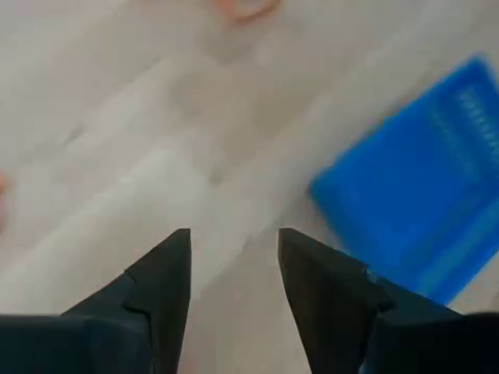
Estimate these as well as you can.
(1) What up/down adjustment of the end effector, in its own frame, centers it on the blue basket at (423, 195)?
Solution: down: 1.7 inches
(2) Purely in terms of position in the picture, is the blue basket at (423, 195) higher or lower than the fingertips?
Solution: higher
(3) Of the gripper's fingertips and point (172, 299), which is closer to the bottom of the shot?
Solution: point (172, 299)
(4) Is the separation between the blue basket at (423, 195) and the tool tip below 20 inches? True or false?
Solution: true
